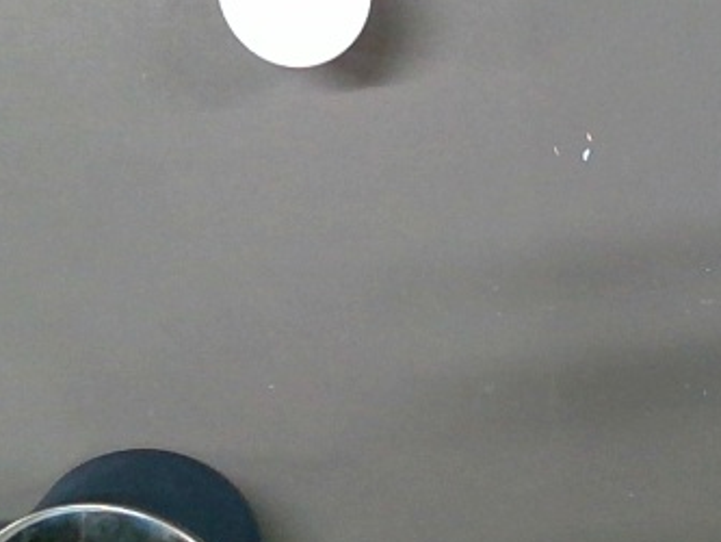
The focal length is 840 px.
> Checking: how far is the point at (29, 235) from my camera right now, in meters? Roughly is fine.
Around 0.55 m.
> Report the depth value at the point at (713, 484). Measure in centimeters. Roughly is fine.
It's roughly 56 cm from the lens.
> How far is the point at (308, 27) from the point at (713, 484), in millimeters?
Around 404 mm, point to point.
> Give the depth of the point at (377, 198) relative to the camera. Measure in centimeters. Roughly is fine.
I'd estimate 53 cm.
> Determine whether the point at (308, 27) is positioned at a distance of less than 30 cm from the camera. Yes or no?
No.
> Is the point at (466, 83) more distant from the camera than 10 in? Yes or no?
Yes.
